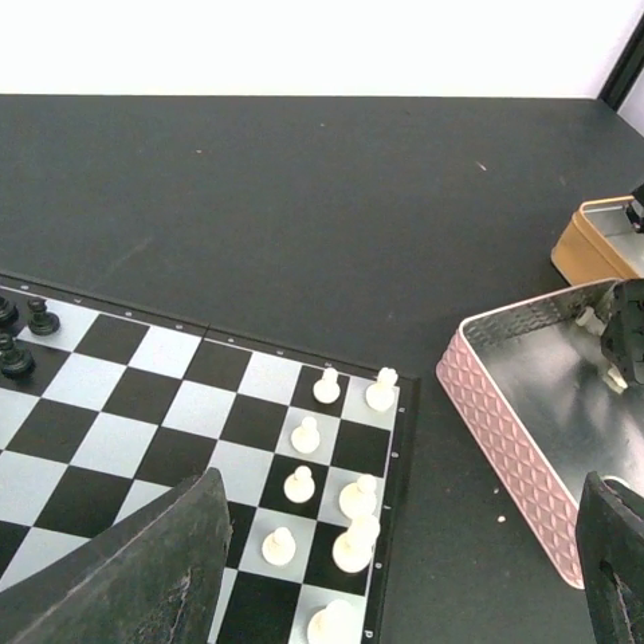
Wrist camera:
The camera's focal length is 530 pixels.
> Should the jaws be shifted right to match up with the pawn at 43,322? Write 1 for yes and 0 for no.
0
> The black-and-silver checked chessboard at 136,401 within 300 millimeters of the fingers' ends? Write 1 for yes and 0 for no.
1
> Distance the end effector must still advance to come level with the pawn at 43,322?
About 197 millimeters
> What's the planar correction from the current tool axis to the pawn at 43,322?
Left by 211 millimeters, down by 58 millimeters
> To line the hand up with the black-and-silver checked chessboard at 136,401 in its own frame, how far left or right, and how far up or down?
Left by 151 millimeters, down by 93 millimeters
